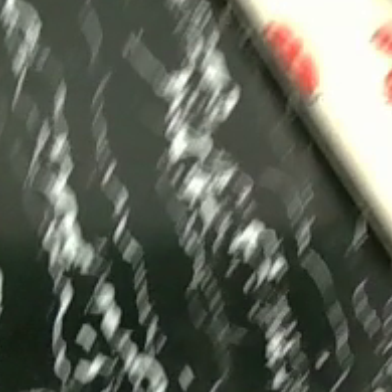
point [189, 180] or the tray at pixel [352, 7] nearer camera = Point [189, 180].
measured depth of point [276, 54] = 64 cm.
straight-line distance point [326, 326] to the tray at pixel [352, 7] = 29 cm.
estimated depth of point [105, 334] = 51 cm.
range point [105, 334] to point [189, 180] = 13 cm.
depth reading for point [71, 135] = 56 cm.
range point [95, 91] to point [167, 213] = 10 cm.
true distance point [71, 135] to point [276, 54] = 18 cm.
